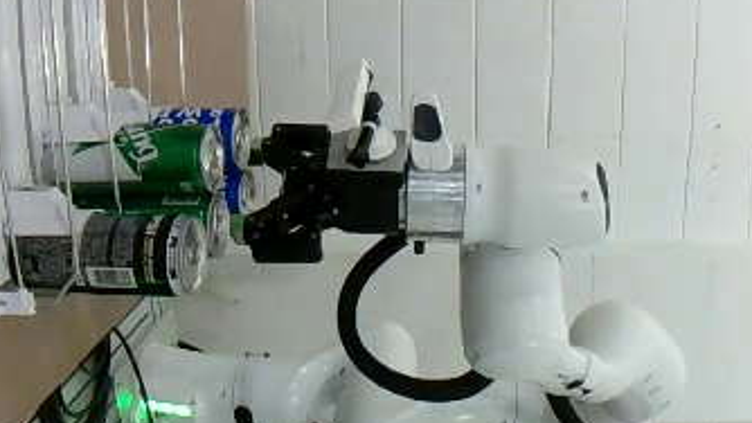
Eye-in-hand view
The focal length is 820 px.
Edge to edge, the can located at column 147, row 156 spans 4.8 cm.
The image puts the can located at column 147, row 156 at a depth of 55.6 cm.
